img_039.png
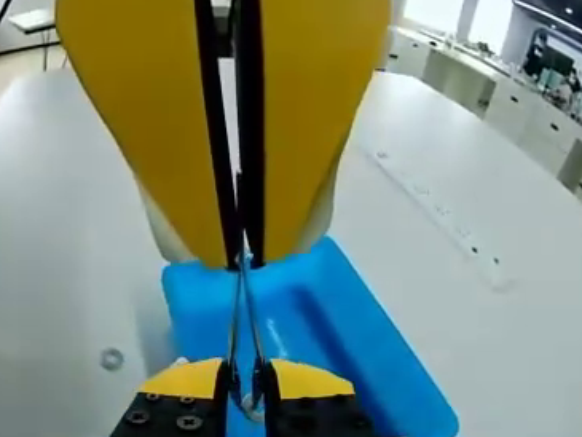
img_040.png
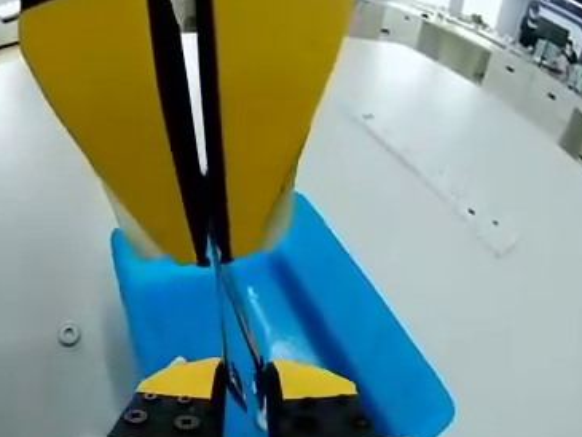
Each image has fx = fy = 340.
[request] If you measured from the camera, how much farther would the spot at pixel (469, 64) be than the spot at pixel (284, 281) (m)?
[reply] 2.354 meters.
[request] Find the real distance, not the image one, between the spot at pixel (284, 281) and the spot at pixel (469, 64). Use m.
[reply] 3.237 meters.
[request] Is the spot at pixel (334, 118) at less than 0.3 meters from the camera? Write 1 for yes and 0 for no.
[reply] 0
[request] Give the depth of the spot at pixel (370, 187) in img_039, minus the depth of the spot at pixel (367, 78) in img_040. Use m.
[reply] -0.184 meters.
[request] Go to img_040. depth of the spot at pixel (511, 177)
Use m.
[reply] 0.425 meters.
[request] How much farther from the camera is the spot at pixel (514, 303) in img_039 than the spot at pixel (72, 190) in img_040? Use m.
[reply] 0.050 meters.
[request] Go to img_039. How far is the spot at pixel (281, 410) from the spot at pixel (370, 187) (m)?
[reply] 0.362 meters.
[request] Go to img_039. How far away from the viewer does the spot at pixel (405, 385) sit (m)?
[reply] 0.179 meters.
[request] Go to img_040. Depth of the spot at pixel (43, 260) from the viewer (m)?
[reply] 0.197 meters.
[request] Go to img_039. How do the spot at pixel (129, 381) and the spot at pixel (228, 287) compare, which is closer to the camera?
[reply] The spot at pixel (129, 381).
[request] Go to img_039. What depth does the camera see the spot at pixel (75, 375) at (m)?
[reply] 0.167 meters.
